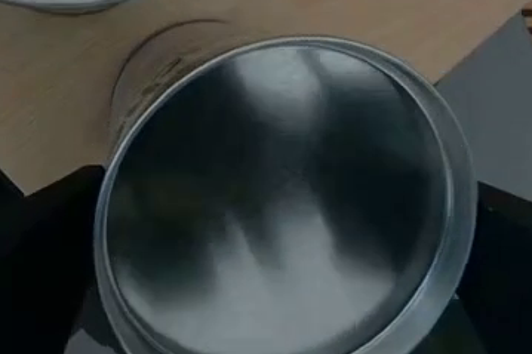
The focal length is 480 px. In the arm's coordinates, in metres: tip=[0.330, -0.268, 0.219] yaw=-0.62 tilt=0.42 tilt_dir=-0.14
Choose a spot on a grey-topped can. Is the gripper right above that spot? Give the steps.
Grey-topped can: pixel (285, 193)
Spot straight below the gripper: (272, 191)
Gap right in the image ≈ -0.002 m
Gap up in the image ≈ 0.003 m
Image right, in the arm's axes = (cos(yaw), sin(yaw)) = (cos(-0.62), sin(-0.62)) = (0.814, -0.581)
Image up, in the arm's axes = (-sin(yaw), cos(yaw)) = (0.581, 0.814)
Move = gap right × image right + gap up × image up = -0.002 × (0.814, -0.581) + 0.003 × (0.581, 0.814) = (0.000, 0.004) m
New position = tip + move = (0.330, -0.268) + (0.000, 0.004) = (0.330, -0.264) m
Distance to move = √(0.000² + 0.004²) = 0.004 m
Lined up (within 0.02 m)? 0.004 < 0.02, so yes
